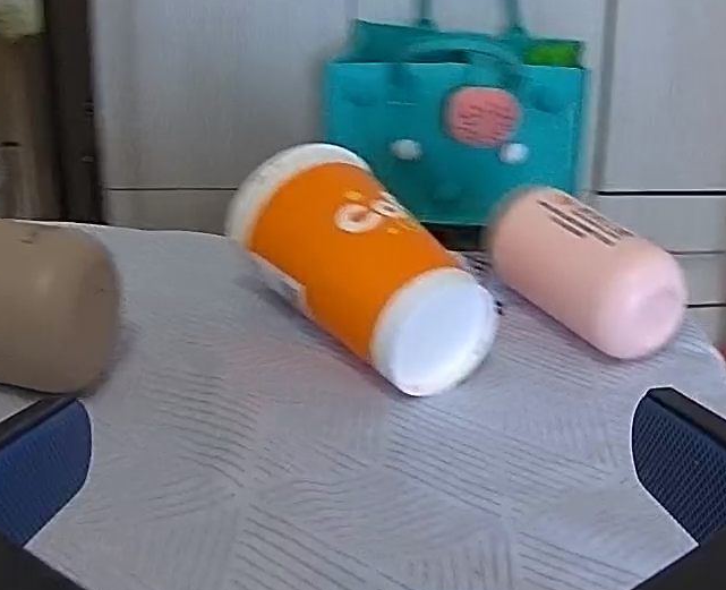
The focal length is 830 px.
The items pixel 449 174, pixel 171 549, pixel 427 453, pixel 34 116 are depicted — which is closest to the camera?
pixel 171 549

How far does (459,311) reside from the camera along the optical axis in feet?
1.20

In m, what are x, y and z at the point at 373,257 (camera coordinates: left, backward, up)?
(-0.005, -0.376, 0.017)

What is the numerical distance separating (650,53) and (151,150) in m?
0.70

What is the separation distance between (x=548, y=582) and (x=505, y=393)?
12.2 cm

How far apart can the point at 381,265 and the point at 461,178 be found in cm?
59.0

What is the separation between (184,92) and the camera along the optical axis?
1083 millimetres

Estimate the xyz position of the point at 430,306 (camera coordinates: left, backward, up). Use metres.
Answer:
(-0.029, -0.356, -0.005)

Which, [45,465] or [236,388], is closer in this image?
[45,465]

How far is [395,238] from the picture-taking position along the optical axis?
0.38m

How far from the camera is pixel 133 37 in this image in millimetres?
1050

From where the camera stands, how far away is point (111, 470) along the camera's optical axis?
1.048 feet

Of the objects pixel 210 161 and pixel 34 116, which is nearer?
pixel 210 161

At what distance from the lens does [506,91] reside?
88.5cm

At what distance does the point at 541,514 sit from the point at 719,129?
0.99 m

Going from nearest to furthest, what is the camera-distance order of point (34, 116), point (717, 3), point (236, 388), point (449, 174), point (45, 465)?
point (45, 465) < point (236, 388) < point (449, 174) < point (717, 3) < point (34, 116)

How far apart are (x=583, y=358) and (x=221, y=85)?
0.80m

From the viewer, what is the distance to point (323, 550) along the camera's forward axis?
28.8 centimetres

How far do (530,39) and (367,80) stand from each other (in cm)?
25.3

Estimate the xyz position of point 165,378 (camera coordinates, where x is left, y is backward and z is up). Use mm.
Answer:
(91, -383, -40)

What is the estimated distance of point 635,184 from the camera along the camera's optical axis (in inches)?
45.60

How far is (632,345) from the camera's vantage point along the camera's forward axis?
397 mm

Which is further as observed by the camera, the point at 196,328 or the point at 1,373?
the point at 196,328
